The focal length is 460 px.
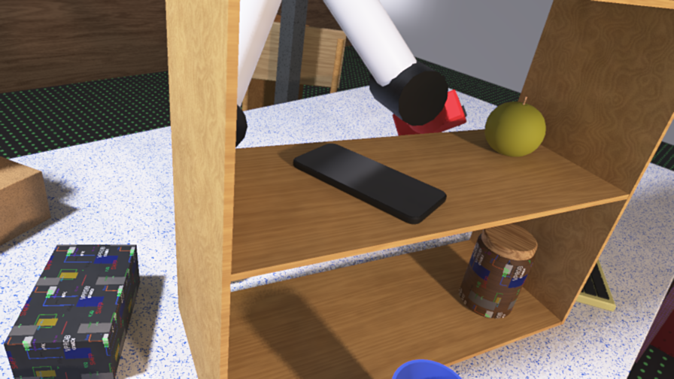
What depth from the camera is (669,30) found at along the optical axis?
504 mm

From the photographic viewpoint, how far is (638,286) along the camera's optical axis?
2.560 feet

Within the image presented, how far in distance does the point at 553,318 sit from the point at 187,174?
0.552 m

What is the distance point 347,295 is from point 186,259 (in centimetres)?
25.3

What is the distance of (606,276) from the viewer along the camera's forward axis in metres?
0.794

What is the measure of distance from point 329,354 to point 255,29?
42.5 centimetres

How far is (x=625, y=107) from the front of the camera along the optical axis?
555mm

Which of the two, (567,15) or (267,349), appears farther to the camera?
(567,15)

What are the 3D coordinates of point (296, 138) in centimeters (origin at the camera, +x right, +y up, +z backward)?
(-9.5, 12.0, -110.1)

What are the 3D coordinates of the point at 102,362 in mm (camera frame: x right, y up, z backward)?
(-242, -179, -480)

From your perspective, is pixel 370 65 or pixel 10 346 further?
pixel 370 65

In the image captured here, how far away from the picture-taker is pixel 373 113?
1.320 m

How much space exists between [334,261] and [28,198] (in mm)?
455

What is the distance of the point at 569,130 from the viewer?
0.623 meters

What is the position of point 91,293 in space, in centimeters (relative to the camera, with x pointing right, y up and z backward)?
(-27.2, -11.5, -51.3)

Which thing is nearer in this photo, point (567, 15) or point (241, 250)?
point (241, 250)

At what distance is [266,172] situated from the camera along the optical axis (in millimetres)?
483

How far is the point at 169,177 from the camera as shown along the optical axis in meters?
0.872

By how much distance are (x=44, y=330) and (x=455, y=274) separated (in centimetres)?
54.6

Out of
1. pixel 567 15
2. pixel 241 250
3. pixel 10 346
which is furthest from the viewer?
pixel 567 15

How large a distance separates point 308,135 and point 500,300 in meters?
0.640

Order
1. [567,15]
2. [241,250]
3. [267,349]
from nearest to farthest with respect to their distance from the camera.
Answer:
[241,250], [267,349], [567,15]

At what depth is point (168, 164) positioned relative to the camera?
91.2 cm
